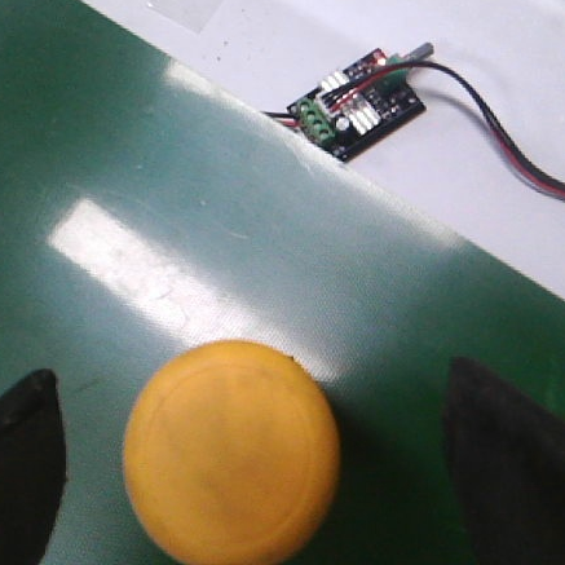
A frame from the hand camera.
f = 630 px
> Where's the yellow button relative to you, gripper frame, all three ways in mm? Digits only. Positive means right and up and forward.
-6, -8, +2
